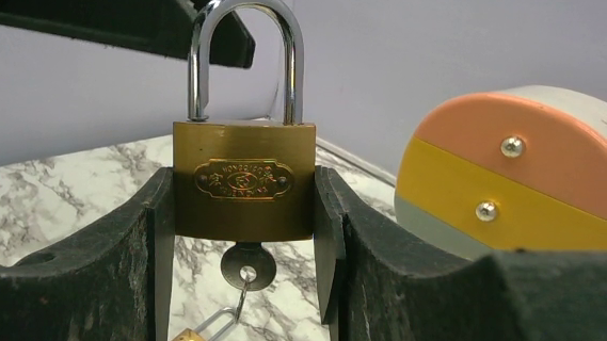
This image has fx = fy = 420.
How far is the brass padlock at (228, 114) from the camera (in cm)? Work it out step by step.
Actual size ≈ 3.9 cm
Edges: (188, 114), (301, 114)
Size in the image = 301 - 188 = 113 px
Distance = focal length * actual size / size in the image = 420 * 3.9 / 113 = 14.5 cm
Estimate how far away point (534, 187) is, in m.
0.404
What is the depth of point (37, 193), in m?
0.591
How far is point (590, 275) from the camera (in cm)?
3.3
